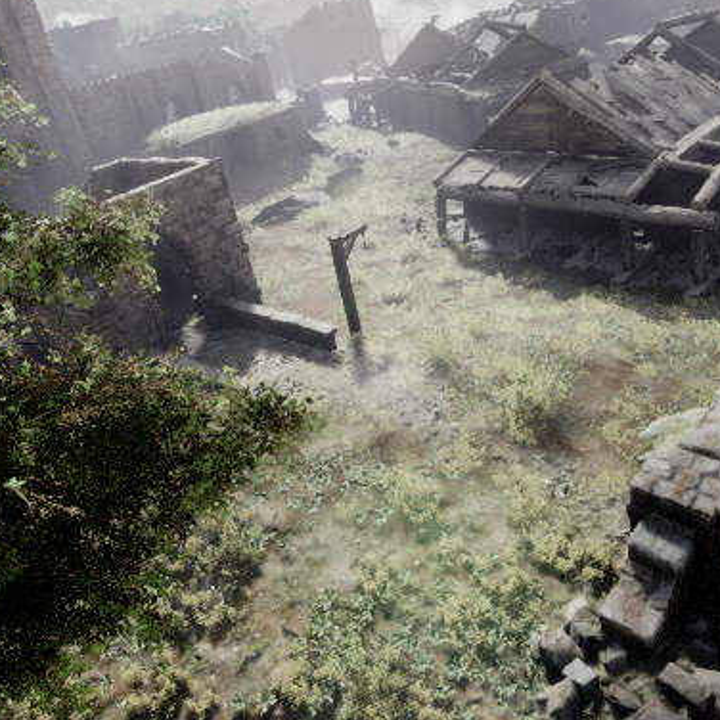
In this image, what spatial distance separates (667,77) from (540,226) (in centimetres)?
814

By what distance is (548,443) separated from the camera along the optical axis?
47.5 ft

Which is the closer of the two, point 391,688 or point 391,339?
point 391,688

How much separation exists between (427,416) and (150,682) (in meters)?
7.72

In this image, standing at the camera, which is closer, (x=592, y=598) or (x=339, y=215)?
(x=592, y=598)

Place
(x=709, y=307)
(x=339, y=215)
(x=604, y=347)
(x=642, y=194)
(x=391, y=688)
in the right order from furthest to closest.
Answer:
(x=339, y=215), (x=642, y=194), (x=709, y=307), (x=604, y=347), (x=391, y=688)

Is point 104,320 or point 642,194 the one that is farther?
point 642,194

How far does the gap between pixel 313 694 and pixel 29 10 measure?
120 ft

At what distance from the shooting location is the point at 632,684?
30.9 feet

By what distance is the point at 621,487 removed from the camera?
13.2 m

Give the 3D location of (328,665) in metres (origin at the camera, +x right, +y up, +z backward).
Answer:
(-0.48, -4.60, -10.19)

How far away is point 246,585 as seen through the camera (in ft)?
39.6

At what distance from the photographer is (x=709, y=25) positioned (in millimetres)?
28781

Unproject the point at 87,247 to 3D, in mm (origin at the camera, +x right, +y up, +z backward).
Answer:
(-3446, 1455, -7699)

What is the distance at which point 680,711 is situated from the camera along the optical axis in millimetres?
8869

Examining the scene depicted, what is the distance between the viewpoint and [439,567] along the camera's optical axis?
1187 centimetres

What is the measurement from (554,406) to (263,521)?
740cm

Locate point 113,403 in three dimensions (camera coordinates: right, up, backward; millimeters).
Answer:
(-2080, -325, -5334)

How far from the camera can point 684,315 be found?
17.9 metres

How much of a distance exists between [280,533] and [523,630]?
4.95m

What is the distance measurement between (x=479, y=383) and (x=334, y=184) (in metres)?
20.2

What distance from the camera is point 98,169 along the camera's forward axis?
867 inches

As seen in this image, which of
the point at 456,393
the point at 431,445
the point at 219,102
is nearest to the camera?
the point at 431,445
